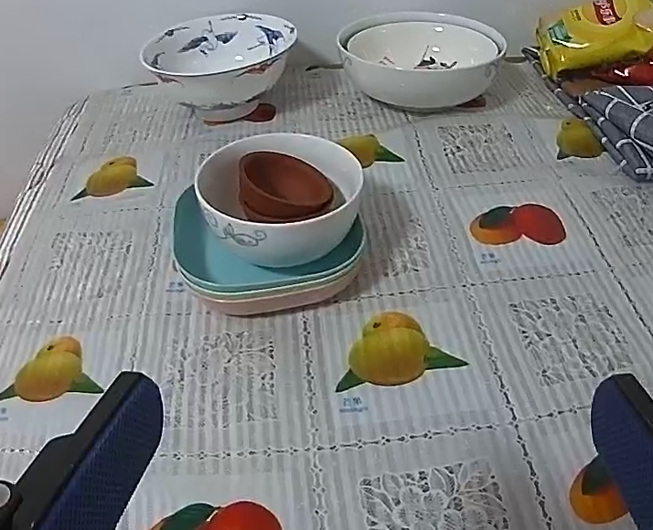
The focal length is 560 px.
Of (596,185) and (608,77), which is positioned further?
(608,77)

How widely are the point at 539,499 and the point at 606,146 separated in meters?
0.391

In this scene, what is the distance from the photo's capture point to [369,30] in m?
0.652

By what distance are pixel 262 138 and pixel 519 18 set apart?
464 millimetres

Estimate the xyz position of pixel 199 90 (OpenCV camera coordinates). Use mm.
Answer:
(-132, -176, 547)

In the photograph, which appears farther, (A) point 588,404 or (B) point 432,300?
(B) point 432,300

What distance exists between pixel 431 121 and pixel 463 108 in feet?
0.166

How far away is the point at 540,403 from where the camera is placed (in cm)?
33.0

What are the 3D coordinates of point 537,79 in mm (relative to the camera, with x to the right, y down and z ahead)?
(266, -234, 653)

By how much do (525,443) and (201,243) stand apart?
27.4 cm

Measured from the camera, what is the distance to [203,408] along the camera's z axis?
347mm

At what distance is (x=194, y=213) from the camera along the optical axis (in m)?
0.442

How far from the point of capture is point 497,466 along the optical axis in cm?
30.3

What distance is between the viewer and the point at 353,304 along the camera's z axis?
1.332ft

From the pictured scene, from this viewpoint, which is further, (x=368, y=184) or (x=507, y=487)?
(x=368, y=184)

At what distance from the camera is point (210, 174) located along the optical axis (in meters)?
0.412

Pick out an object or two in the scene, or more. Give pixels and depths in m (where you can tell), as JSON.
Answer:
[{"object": "table", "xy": [442, 394], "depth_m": 0.345}, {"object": "blue-patterned bowl", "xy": [219, 65]}, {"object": "wide white bowl", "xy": [421, 58]}]

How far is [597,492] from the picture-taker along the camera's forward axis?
0.283 meters
